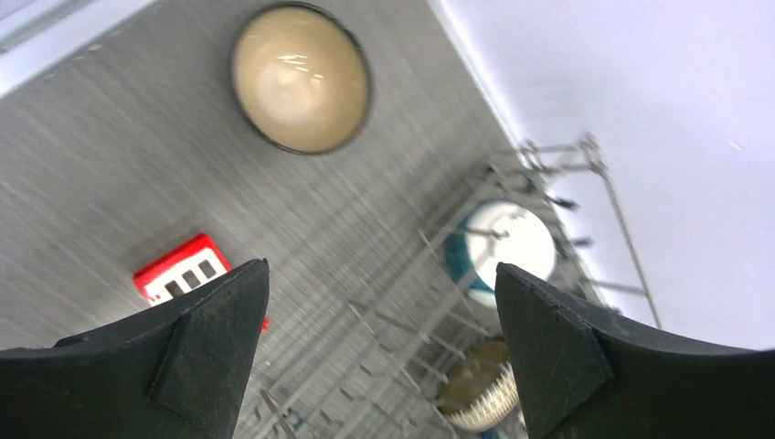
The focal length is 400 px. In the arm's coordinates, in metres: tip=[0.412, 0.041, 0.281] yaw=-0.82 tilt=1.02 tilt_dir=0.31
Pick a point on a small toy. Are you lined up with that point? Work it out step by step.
Small toy: pixel (195, 262)
Spot straight below the gripper: (225, 243)
Offset right in the image ≈ -0.030 m
Offset up in the image ≈ -0.014 m
Image right, in the arm's axes = (cos(yaw), sin(yaw)) = (cos(-0.82), sin(-0.82)) = (0.682, -0.731)
Image up, in the arm's axes = (-sin(yaw), cos(yaw)) = (0.731, 0.682)
Move = offset right × image right + offset up × image up = -0.030 × (0.682, -0.731) + (-0.014) × (0.731, 0.682) = (-0.031, 0.012) m
Target = tip + move = (0.412, 0.041) + (-0.031, 0.012) = (0.381, 0.053) m
Distance to move = √((-0.031)² + 0.012²) = 0.033 m
Lined up (within 0.02 m)? 0.033 ≥ 0.02, so no
